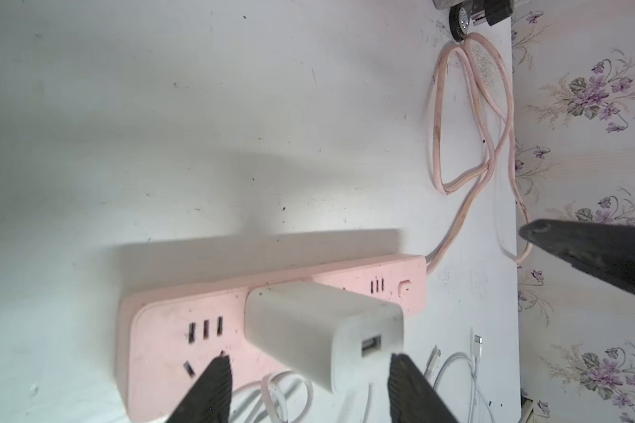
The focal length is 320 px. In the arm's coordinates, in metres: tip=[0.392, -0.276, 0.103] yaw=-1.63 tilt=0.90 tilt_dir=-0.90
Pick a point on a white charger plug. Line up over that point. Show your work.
White charger plug: at (333, 332)
Going straight down, the gripper lands at: (215, 321)
Offset right in the image ≈ 0.017 m
Offset up in the image ≈ 0.005 m (measured parallel to the ground, though from here the point appears below the landing spot)
Image right, in the arm's axes = (cos(yaw), sin(yaw)) = (cos(-1.63), sin(-1.63)) = (-0.059, -0.998)
Image up, in the arm's axes = (-sin(yaw), cos(yaw)) = (0.998, -0.059)
Move = offset right × image right + offset up × image up = 0.017 × (-0.059, -0.998) + 0.005 × (0.998, -0.059) = (0.004, -0.017) m
New position = tip + move = (0.392, -0.276) + (0.004, -0.017) = (0.396, -0.293) m
Distance to move = √(0.004² + (-0.017)²) = 0.017 m
Lined up before the move (within 0.02 m)? 0.017 < 0.02, so yes
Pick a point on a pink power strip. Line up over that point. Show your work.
Pink power strip: at (178, 324)
Going straight down, the gripper lands at: (215, 321)
Offset right in the image ≈ -0.016 m
Offset up in the image ≈ 0.002 m
Image right, in the arm's axes = (cos(yaw), sin(yaw)) = (cos(-1.63), sin(-1.63)) = (-0.059, -0.998)
Image up, in the arm's axes = (-sin(yaw), cos(yaw)) = (0.998, -0.059)
Move = offset right × image right + offset up × image up = -0.016 × (-0.059, -0.998) + 0.002 × (0.998, -0.059) = (0.003, 0.016) m
New position = tip + move = (0.392, -0.276) + (0.003, 0.016) = (0.395, -0.260) m
Distance to move = √(0.003² + 0.016²) = 0.016 m
Lined up before the move (within 0.02 m)? 0.016 < 0.02, so yes
